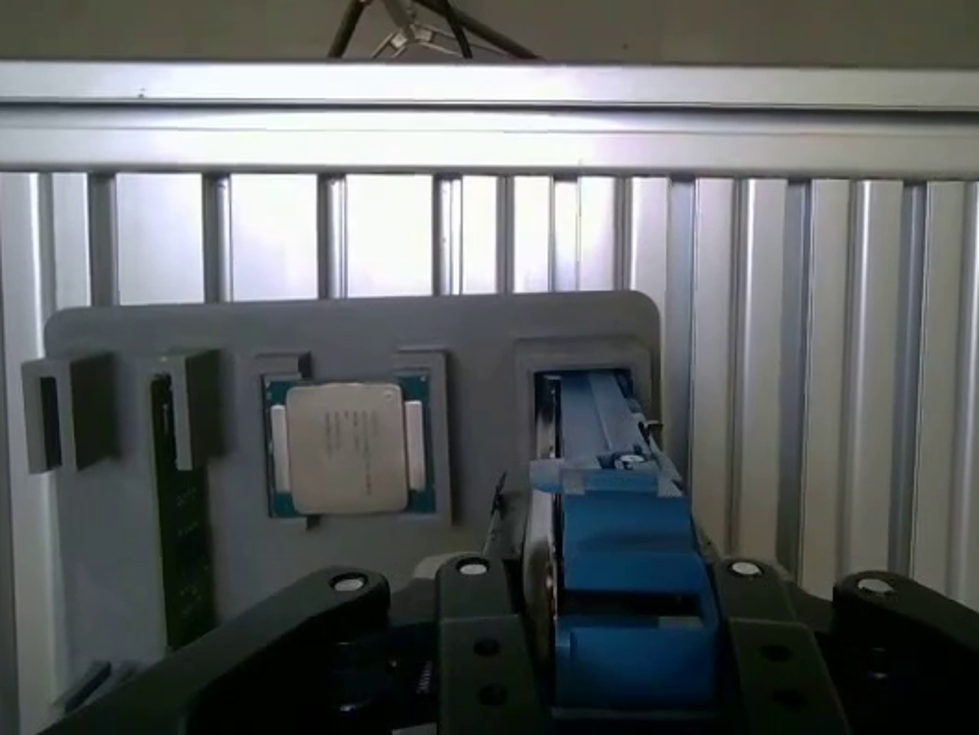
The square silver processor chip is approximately 1.4in in width.
